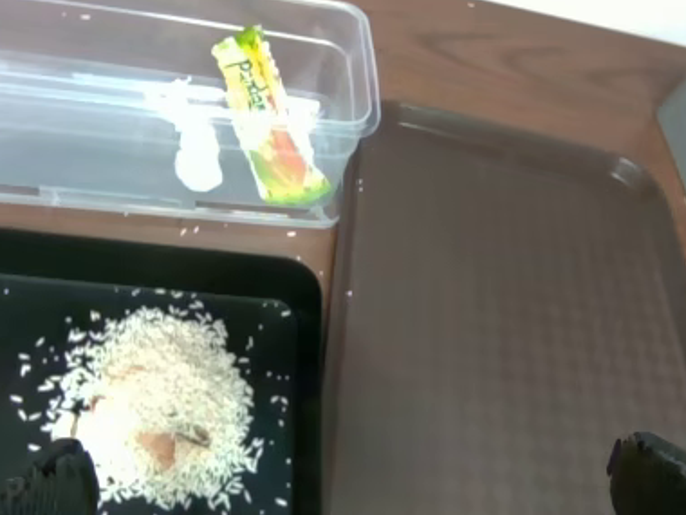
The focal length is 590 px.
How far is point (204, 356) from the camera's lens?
36.7cm

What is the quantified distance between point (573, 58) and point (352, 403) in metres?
0.487

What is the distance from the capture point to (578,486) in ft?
1.240

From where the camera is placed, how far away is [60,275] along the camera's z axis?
0.373 m

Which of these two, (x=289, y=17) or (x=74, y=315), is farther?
(x=289, y=17)

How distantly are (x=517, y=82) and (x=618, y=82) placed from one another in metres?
0.134

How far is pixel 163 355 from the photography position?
1.178ft

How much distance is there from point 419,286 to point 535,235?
124 mm

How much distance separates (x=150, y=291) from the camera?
38.5cm

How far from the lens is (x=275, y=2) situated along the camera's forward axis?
0.429 metres

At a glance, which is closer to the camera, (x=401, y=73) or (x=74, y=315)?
(x=74, y=315)

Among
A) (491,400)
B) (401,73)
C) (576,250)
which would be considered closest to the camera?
(491,400)

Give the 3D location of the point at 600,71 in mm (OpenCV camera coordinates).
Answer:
(286, -207, 647)

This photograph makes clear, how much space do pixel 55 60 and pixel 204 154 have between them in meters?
0.178

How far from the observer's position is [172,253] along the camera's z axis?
1.215 ft

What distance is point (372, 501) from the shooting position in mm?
345

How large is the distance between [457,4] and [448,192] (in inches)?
11.23

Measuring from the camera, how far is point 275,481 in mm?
339

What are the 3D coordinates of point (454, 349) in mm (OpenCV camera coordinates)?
(78, 65, 413)

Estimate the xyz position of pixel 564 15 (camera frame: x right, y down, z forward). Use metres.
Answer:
(0.263, -0.288, 0.693)

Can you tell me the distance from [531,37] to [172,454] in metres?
0.572

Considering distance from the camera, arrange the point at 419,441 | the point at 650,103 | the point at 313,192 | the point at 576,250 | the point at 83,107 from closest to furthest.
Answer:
the point at 83,107, the point at 419,441, the point at 313,192, the point at 576,250, the point at 650,103

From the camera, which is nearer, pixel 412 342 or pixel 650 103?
pixel 412 342
